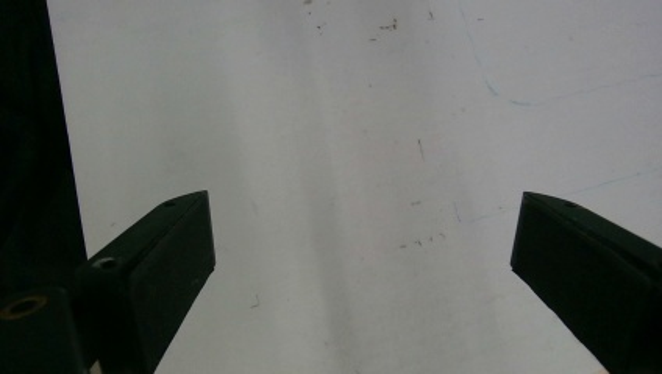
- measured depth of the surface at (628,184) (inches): 10.0
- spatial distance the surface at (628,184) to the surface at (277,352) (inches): 11.2
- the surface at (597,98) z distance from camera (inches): 10.3
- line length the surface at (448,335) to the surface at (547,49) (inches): 9.1
